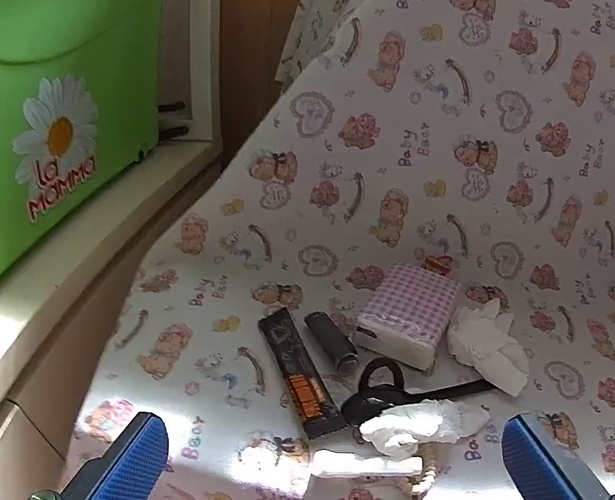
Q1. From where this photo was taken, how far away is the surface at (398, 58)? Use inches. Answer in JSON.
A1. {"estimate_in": 11.0}

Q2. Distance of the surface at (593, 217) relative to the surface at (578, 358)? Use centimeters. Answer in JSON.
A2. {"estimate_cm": 14.6}

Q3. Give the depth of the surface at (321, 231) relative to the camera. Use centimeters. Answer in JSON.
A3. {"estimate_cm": 33.6}

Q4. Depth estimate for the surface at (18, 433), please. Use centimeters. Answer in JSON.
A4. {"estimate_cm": 21.2}

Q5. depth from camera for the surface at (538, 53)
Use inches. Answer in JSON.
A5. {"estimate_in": 10.1}

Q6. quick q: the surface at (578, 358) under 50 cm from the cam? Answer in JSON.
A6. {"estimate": true}

